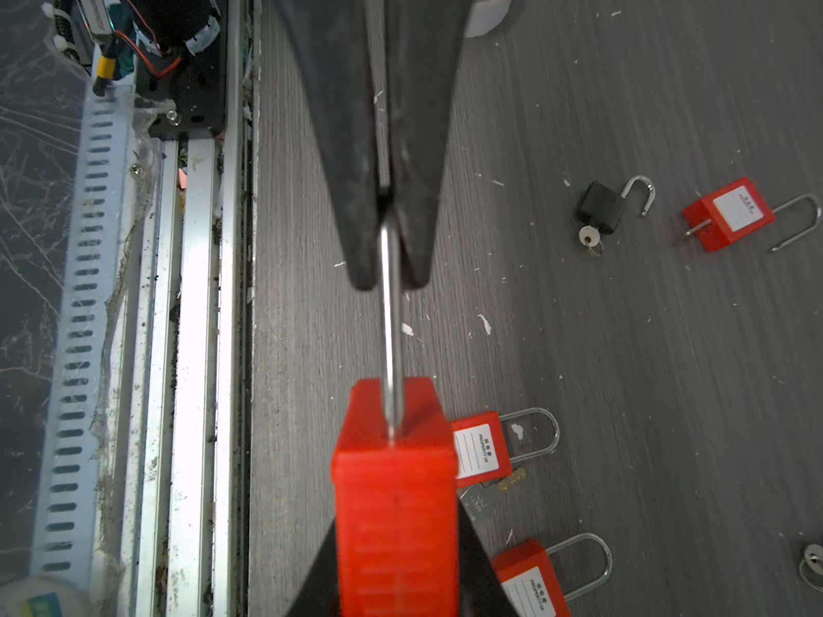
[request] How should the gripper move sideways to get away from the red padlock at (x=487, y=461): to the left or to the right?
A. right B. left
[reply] B
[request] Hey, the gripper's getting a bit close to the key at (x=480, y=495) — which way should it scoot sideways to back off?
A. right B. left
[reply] B
